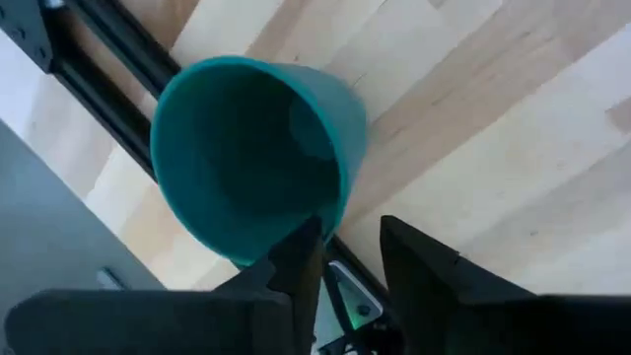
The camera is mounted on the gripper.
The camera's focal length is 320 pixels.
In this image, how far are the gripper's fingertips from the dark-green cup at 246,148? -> About 9.5cm straight-line.
